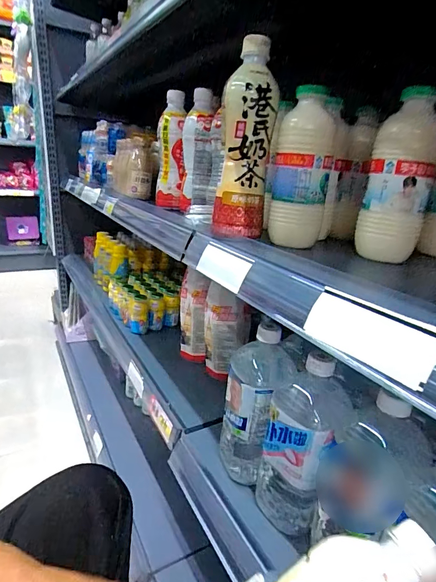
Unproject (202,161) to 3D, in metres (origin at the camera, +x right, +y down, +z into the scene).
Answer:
(-0.028, -0.224, 0.624)

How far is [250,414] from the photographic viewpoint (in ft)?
1.498

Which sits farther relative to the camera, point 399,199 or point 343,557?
point 399,199

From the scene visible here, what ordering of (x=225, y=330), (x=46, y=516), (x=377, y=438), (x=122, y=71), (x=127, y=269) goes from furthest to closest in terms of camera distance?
(x=127, y=269) → (x=122, y=71) → (x=225, y=330) → (x=46, y=516) → (x=377, y=438)

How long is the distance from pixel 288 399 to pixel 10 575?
0.299 meters

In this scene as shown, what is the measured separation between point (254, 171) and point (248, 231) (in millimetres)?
68

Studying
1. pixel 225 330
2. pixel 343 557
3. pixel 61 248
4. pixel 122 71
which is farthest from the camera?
pixel 61 248

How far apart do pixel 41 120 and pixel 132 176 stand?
820 mm

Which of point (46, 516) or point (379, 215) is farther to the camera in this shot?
point (46, 516)

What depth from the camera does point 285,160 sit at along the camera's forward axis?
396 millimetres

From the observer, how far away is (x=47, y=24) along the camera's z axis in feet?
4.151

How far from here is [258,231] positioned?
1.409 ft

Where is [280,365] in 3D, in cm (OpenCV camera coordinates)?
(7.9, 9.5, 45.7)

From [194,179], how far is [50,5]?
107.4 centimetres

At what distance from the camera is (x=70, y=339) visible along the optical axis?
4.819ft

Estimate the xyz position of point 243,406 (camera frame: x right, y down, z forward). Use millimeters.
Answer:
(32, 148, 462)

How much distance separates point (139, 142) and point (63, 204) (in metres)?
0.795

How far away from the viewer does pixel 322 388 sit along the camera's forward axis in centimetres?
40.8

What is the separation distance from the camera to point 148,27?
0.565 m

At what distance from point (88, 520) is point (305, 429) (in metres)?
0.350

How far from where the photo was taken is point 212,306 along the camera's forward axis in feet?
2.230

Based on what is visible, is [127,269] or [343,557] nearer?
[343,557]

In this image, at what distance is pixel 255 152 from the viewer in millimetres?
402
